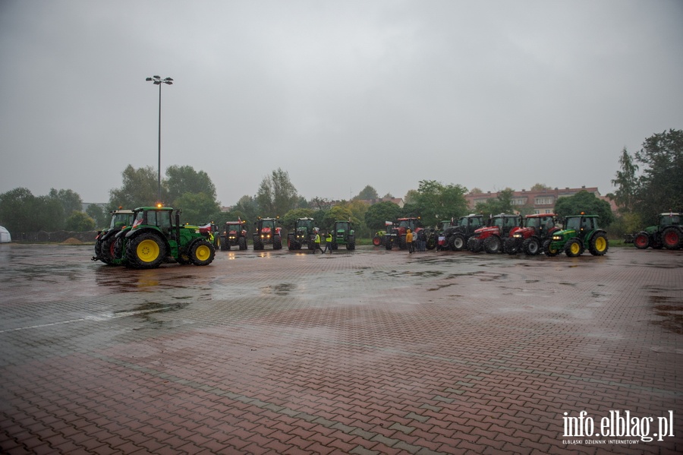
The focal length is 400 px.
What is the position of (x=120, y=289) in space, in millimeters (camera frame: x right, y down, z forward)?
(-5939, 1671, 10688)

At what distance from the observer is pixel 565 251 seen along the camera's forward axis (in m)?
20.7

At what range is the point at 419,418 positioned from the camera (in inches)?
133

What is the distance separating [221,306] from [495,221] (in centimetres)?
2114

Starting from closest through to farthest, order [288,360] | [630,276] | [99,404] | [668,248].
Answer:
[99,404] → [288,360] → [630,276] → [668,248]

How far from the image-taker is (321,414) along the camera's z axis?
11.5 ft

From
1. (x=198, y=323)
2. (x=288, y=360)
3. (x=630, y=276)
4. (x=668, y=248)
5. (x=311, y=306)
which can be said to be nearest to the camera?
(x=288, y=360)

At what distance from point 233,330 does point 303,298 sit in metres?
3.08

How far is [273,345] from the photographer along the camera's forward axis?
5559 mm

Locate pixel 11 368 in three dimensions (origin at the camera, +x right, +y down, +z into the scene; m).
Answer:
(-3.93, 1.67, 4.73)

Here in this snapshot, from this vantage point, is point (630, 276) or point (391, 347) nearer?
point (391, 347)

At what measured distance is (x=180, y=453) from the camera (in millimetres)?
2912

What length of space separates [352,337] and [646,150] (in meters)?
57.0

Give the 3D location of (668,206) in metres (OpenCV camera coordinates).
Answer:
(32.16, -2.09, 39.09)

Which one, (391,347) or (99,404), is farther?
(391,347)

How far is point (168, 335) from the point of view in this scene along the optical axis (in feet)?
20.0

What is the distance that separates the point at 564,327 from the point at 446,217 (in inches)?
1670

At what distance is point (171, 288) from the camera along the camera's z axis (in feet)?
36.1

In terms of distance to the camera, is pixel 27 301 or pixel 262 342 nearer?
pixel 262 342

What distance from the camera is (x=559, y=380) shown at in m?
4.20

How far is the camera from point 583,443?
3023mm

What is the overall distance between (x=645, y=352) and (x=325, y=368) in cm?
413

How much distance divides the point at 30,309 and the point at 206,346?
17.1 ft
